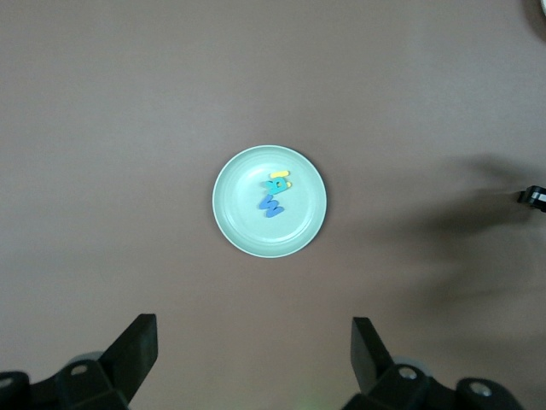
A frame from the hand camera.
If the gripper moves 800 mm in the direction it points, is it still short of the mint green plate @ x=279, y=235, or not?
No
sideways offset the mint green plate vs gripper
Right 16 mm
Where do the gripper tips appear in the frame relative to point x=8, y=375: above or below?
Above
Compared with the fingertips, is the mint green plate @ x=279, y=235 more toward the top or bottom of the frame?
Top
